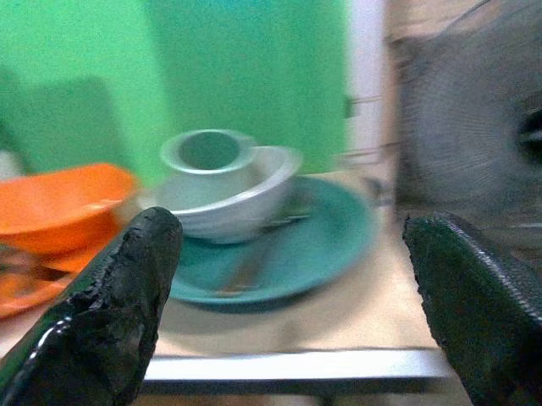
In camera coordinates, the pale grey-green bowl at column 245, row 203 has a depth of 28 centimeters.
Relative to pixel column 179, row 366, the utensil at column 245, row 267 is further back by 7 centimeters.
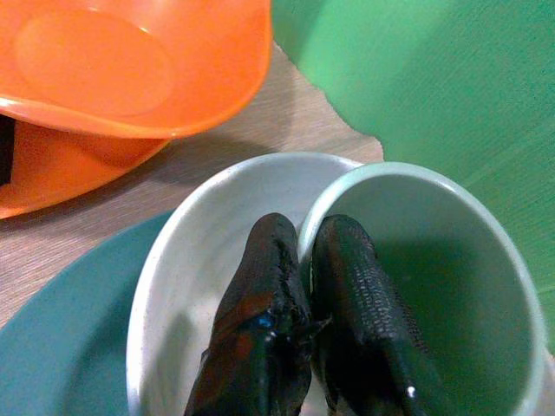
In camera coordinates, the white bowl at column 199, row 251 has a depth of 13 centimeters.
Relative to pixel column 529, row 294, pixel column 413, row 112 is further back by 13 centimeters.
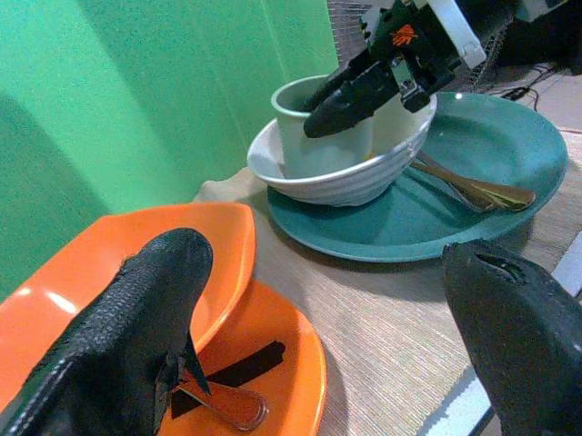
In camera coordinates, the black-handled utensil at column 258, row 363 has a depth of 23 centimeters.
Relative to pixel column 333, row 399, the brown spoon at column 481, row 189 is further back by 5 centimeters.
